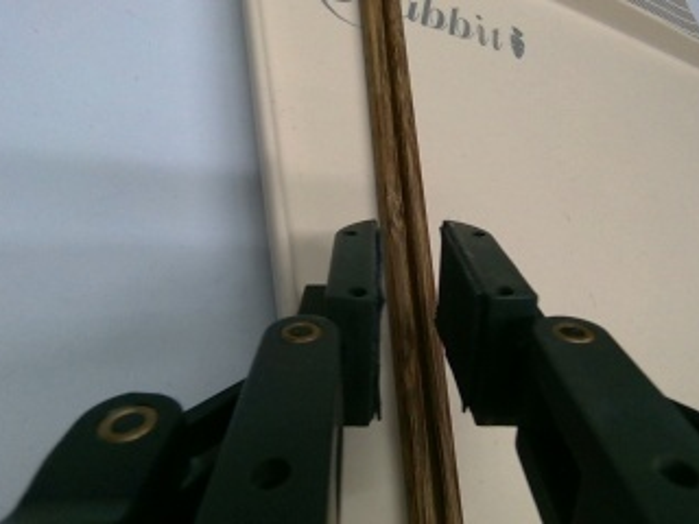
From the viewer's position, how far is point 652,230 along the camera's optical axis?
199 mm

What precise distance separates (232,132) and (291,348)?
2.95 inches

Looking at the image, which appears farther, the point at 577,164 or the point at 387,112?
the point at 577,164

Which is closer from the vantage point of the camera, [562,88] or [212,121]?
[212,121]

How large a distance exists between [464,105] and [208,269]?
10.9cm

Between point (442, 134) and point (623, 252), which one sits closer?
point (442, 134)

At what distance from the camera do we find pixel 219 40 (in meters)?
0.132

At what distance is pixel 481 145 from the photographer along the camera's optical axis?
6.42 inches

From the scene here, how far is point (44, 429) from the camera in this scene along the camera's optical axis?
0.279ft

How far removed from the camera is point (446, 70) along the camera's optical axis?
16.9cm

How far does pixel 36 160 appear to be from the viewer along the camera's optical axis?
9.9cm

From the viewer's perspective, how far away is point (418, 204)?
131mm

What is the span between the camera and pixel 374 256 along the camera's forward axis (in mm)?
89

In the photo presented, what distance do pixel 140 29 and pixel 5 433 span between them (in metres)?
0.096

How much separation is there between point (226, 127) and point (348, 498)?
3.66 inches

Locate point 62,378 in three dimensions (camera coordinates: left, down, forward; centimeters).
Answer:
(5.2, 2.1, 8.9)

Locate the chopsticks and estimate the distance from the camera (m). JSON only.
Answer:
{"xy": [403, 219], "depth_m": 0.129}

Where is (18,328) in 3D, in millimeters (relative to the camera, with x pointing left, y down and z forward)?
(59, 12, 88)
